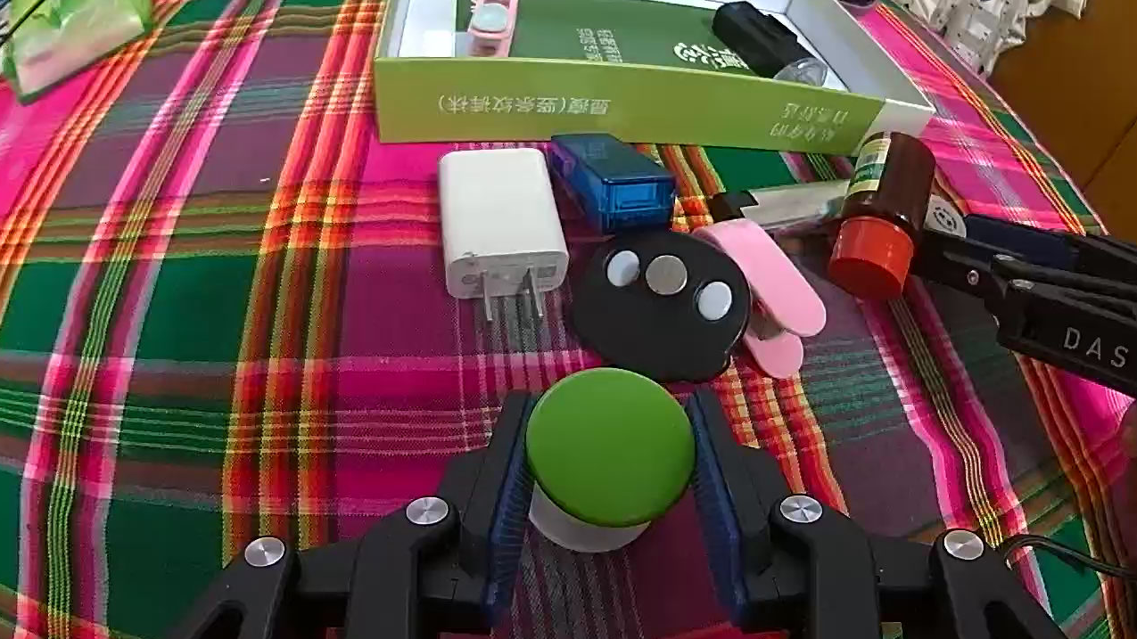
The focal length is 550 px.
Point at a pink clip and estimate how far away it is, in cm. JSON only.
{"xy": [788, 311], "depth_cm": 13.8}
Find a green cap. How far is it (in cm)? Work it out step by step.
Pixel: (610, 447)
Endpoints: (526, 447), (694, 447)
Apparent size = 694 − 526 = 168 px
True size ≈ 3.2 cm
Distance = focal length × true size ÷ apparent size = 550 × 3.2 ÷ 168 = 10.5 cm
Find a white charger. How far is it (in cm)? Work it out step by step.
Pixel: (501, 234)
Endpoints: (442, 238), (562, 229)
Apparent size = √((562 − 442)² + (238 − 229)²) = 120 px
True size ≈ 3.2 cm
Distance = focal length × true size ÷ apparent size = 550 × 3.2 ÷ 120 = 14.7 cm
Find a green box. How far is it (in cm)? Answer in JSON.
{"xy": [432, 94], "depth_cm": 16.6}
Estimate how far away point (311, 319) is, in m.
0.13
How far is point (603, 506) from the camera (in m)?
0.09
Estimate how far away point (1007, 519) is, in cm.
13.1
